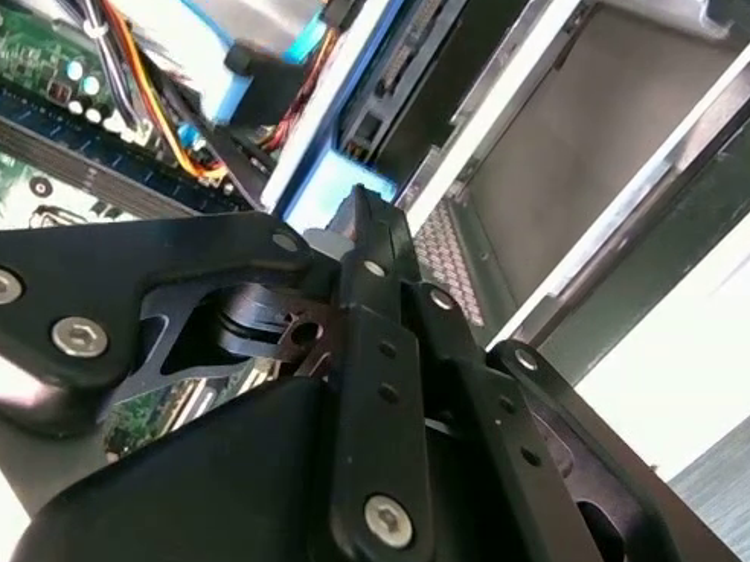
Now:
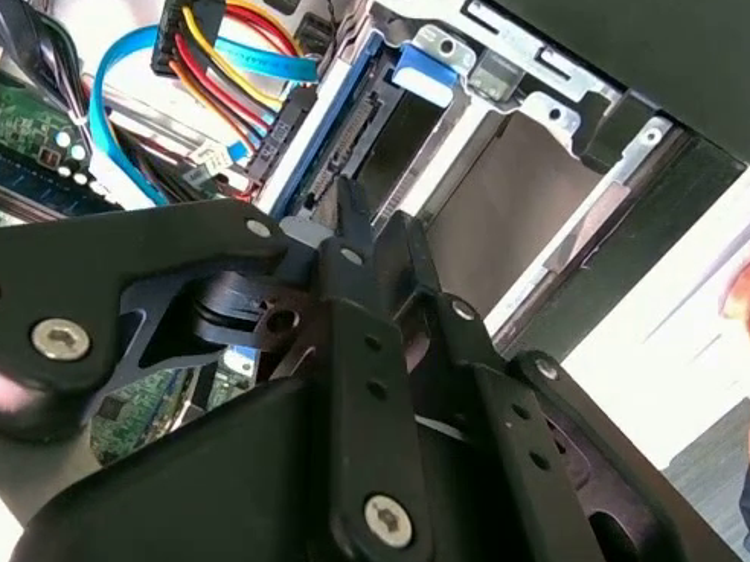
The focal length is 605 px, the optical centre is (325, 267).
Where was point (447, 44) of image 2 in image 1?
out of view
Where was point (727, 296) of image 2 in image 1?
out of view
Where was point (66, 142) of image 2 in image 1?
[78, 74]
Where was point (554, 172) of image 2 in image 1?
[645, 80]
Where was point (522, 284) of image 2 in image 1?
[636, 185]
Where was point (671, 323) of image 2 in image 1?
[732, 284]
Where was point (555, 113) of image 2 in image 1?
out of view
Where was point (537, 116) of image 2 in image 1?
out of view
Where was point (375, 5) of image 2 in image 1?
out of view
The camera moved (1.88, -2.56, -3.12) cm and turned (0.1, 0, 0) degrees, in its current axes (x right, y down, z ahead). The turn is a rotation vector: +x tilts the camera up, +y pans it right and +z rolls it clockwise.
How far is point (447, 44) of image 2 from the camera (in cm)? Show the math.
Match in image 1: out of view, so can't triangulate
Depth ≈ 15.8 cm
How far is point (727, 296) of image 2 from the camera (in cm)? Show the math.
Match in image 1: out of view, so can't triangulate
Depth ≈ 37.6 cm
